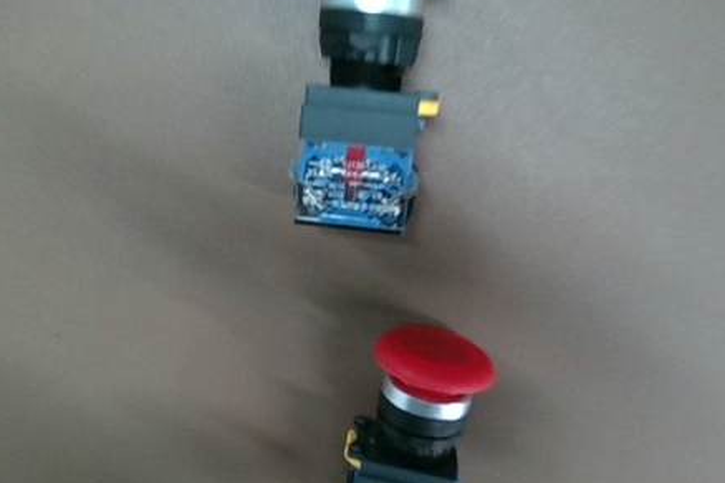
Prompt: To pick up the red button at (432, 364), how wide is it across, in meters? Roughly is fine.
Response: roughly 0.04 m

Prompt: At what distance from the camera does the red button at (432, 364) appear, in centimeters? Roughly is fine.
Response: roughly 19 cm

